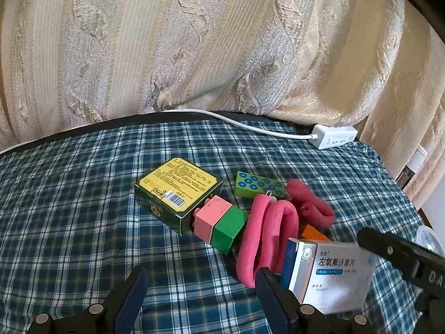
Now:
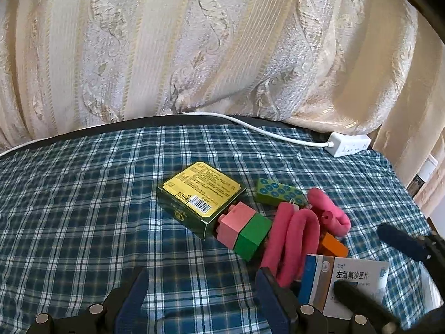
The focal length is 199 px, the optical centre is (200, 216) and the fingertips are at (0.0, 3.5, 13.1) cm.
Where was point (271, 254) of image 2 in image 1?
[248, 246]
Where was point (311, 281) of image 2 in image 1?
[290, 270]
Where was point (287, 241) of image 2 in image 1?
[264, 233]
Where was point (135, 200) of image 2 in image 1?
[114, 198]
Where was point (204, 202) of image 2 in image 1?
[179, 197]
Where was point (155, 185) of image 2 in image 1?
[134, 182]
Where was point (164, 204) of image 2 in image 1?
[141, 200]
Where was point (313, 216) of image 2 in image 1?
[291, 207]
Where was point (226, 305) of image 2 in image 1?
[204, 299]
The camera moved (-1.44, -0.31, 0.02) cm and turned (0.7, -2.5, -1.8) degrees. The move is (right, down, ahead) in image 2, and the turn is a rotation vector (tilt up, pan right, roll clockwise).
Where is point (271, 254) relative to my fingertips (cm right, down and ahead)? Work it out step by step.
Match in image 1: (248, 246)
Lens distortion: too large to triangulate
Depth ~ 15.3 cm
Right of the camera ~ 5.8 cm
Down from the camera ~ 3.1 cm
From the fingertips = (right, down, depth) - fingertips = (5.8, 3.1, 15.3) - (0.0, 3.5, 13.1) = (5.8, -0.4, 2.2) cm
Between the fingers? no
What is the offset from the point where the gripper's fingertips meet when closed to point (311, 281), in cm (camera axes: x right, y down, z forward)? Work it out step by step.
Match in image 1: (290, 270)
Lens distortion: too large to triangulate
Depth ~ 12.8 cm
Right of the camera ~ 8.3 cm
Down from the camera ~ 4.9 cm
From the fingertips = (right, down, depth) - fingertips = (8.3, 4.9, 12.8) - (0.0, 3.5, 13.1) = (8.3, 1.4, -0.3) cm
Between the fingers? no
